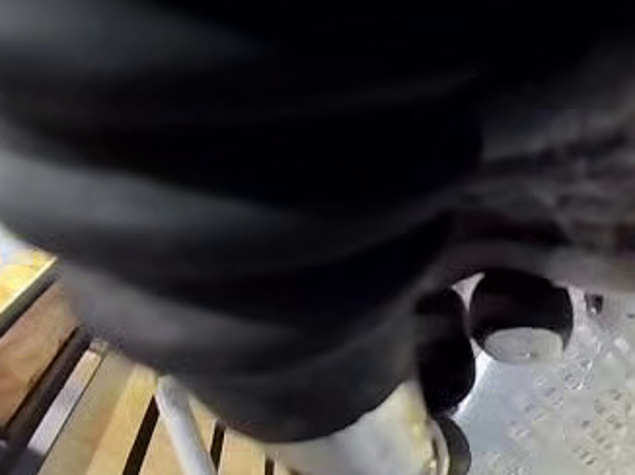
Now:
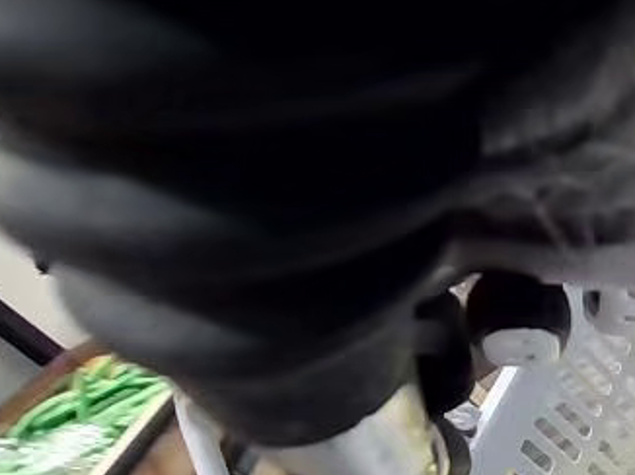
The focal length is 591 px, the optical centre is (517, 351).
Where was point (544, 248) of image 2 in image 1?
on the gripper
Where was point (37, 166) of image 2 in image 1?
on the gripper
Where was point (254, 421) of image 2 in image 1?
on the gripper
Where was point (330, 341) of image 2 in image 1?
on the gripper
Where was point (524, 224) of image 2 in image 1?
on the gripper
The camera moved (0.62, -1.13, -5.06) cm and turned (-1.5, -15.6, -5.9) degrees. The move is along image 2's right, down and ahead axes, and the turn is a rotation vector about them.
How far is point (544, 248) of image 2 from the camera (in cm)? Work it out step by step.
Match in image 1: it moves with the camera, so can't triangulate
Estimated depth ≈ 7.5 cm
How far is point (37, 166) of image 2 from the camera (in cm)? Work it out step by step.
Match in image 1: it moves with the camera, so can't triangulate
Estimated depth ≈ 4.9 cm
